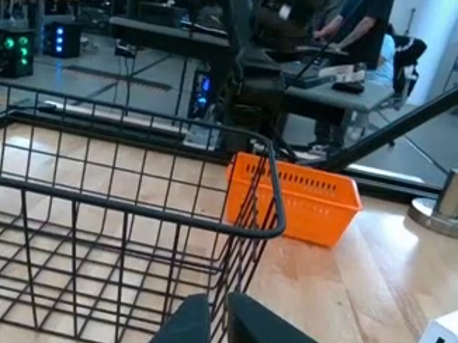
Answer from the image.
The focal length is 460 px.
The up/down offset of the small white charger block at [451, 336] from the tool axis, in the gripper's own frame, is 14 centimeters down.
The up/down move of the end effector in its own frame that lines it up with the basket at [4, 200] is 8 centimeters down.
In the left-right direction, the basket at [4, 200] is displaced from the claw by 19 centimeters left.
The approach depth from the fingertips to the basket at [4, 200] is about 37 centimeters.
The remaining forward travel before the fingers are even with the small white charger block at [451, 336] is 20 centimeters.
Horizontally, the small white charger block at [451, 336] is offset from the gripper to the right.
